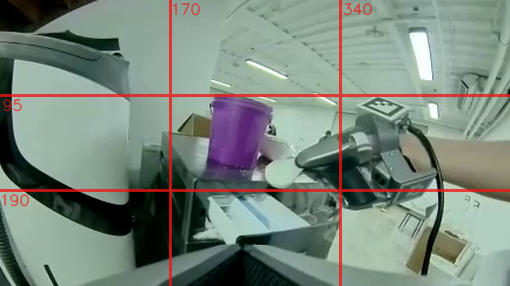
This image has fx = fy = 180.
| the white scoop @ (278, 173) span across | 0.047 meters |
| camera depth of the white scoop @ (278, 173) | 0.250 meters |
